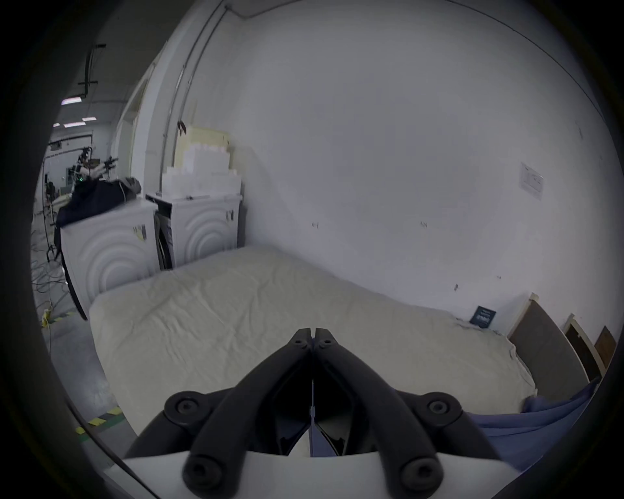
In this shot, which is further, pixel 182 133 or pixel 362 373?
pixel 182 133

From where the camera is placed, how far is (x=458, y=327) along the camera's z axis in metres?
0.773

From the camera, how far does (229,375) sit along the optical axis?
1.374 ft

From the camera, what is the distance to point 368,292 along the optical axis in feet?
3.365

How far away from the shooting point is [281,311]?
2.428ft

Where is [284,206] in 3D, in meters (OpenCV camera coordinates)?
(-0.197, -0.311, 1.268)

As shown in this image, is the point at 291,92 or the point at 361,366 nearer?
the point at 361,366

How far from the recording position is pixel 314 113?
998mm

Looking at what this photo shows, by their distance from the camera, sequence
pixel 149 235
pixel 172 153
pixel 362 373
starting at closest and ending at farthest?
1. pixel 362 373
2. pixel 149 235
3. pixel 172 153

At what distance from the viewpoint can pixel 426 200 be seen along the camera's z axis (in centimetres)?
86.3

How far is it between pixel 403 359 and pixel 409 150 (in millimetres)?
1024

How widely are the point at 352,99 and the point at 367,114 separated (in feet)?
0.492

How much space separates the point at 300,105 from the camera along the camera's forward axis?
1.016m

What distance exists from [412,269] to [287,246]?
859 millimetres

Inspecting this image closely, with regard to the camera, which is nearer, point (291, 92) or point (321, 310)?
point (321, 310)

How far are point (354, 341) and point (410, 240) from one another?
2.117 ft

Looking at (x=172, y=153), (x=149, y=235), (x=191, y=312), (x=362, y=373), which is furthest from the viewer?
(x=172, y=153)

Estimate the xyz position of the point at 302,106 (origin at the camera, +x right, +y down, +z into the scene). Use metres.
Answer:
(-0.073, -0.990, 1.014)

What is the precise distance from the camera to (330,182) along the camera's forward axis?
1085 mm

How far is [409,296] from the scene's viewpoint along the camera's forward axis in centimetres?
101.5

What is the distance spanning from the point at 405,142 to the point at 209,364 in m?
1.316

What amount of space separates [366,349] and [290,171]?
1.130 meters

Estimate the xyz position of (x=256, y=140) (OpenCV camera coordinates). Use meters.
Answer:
(-0.440, -0.863, 1.238)
